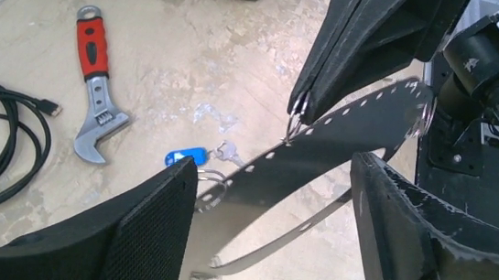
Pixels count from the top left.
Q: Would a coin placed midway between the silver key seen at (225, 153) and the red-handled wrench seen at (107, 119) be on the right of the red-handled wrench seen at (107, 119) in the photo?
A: Yes.
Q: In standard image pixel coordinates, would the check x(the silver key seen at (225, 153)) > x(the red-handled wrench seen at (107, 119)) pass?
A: Yes.
